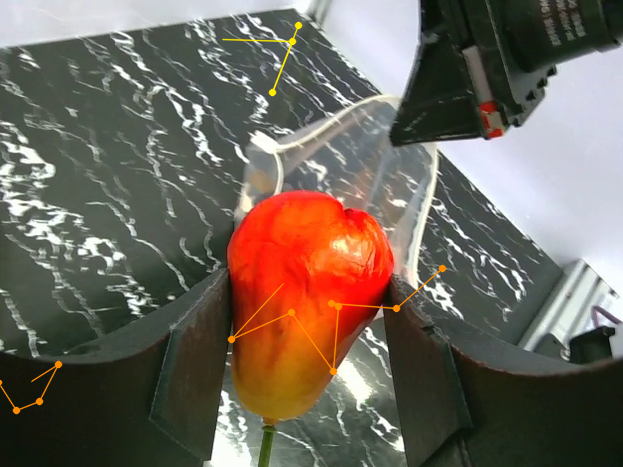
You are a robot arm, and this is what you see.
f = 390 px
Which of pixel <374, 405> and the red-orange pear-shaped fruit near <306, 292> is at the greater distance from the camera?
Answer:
Pixel <374, 405> is the farther one.
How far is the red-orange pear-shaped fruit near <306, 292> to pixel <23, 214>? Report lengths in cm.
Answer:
About 41.6cm apart.
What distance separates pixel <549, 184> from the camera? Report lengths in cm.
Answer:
Its depth is about 67.5cm.
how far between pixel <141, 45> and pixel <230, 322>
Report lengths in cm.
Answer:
Just about 60.7cm.
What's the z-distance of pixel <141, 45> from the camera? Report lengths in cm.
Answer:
Roughly 59.1cm.
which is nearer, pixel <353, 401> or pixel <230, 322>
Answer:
Looks like pixel <230, 322>.
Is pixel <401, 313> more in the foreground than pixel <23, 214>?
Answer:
Yes.
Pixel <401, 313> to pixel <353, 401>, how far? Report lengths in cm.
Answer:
I'd say 35.0cm.
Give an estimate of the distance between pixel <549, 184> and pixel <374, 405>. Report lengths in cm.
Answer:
approx 51.2cm
